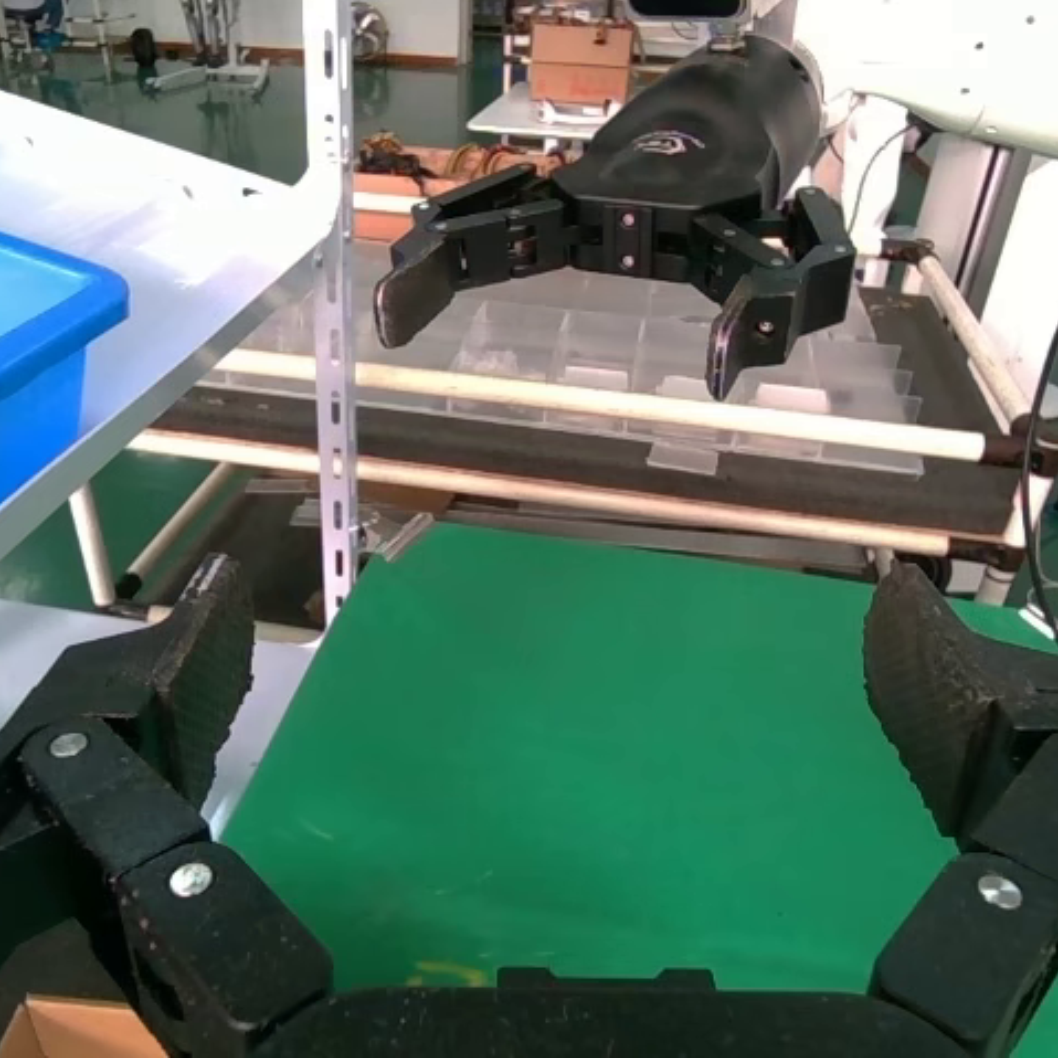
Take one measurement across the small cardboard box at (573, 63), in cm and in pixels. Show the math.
Actual span ≈ 34.5 cm
Edges: (530, 62), (630, 65)
Span in pixels = sqrt((630 - 530)^2 + (65 - 62)^2) = 100 px
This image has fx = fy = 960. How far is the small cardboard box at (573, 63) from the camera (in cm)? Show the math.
Distance = focal length * actual span / span in pixels = 960 * 34.5 / 100 = 331.2 cm
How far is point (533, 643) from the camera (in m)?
0.721
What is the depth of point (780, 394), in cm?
104.3
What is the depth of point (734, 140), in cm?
33.9
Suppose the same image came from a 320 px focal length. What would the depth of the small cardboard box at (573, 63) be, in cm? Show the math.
Distance = focal length * actual span / span in pixels = 320 * 34.5 / 100 = 110.4 cm
